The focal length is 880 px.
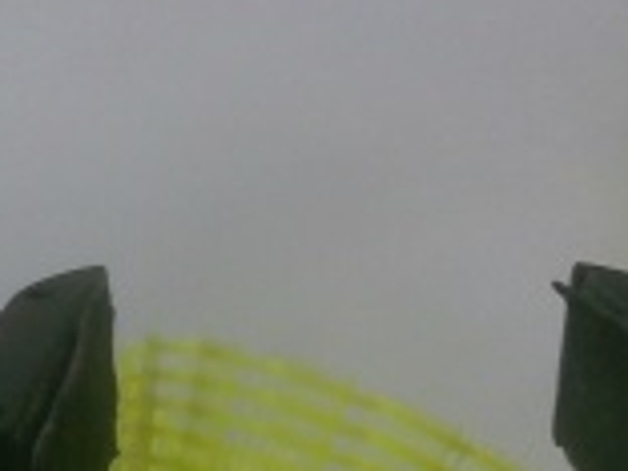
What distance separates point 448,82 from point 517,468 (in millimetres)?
116

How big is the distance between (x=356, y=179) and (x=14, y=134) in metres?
0.08

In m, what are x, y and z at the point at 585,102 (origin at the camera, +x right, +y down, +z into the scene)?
(0.072, -0.035, 0.242)

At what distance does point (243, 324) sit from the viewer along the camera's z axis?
17.7 centimetres

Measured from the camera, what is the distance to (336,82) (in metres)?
0.23

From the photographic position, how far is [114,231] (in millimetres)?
190

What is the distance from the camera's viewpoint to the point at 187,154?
0.21 m

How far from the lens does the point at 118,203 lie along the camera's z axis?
0.20 metres

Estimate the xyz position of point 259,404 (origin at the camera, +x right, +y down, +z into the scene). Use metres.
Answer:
(-0.010, 0.032, 0.162)

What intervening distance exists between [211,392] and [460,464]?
0.05 metres

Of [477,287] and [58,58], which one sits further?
[58,58]

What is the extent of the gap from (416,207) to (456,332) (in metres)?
0.04

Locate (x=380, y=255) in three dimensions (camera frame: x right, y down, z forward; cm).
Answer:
(1.4, 0.5, 19.5)

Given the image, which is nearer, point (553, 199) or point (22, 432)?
point (22, 432)

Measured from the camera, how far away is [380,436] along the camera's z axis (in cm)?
15.9

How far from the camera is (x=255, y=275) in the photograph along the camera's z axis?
0.610 feet

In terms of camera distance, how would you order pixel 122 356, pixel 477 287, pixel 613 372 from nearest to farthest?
pixel 613 372, pixel 122 356, pixel 477 287

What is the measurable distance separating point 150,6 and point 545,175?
118 millimetres

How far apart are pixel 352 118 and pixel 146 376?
94 millimetres

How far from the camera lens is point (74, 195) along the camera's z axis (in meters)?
0.20

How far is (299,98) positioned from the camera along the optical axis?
22.9cm

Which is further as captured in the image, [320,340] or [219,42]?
[219,42]

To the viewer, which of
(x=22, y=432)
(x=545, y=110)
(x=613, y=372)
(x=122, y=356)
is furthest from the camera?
(x=545, y=110)
